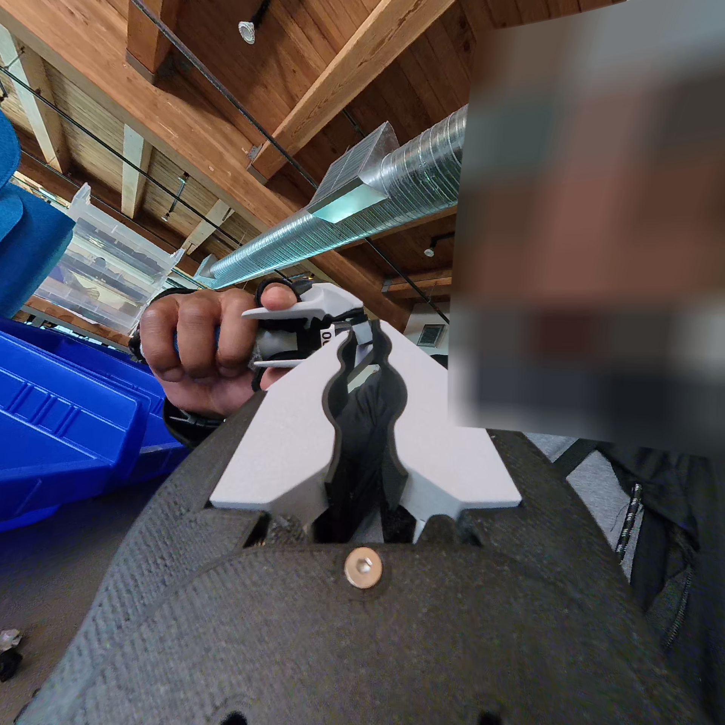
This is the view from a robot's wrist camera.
quick q: the surface at (x=436, y=138) under 4 metres from the cam?
Yes.
Say the depth of the surface at (x=409, y=260). (Unit: m)
4.34
Can you tell how far the surface at (x=239, y=21) is from the camera (m)?
2.34
Distance to the surface at (x=224, y=24) exceeds distance to the surface at (x=470, y=495) by how much (m)?
2.35
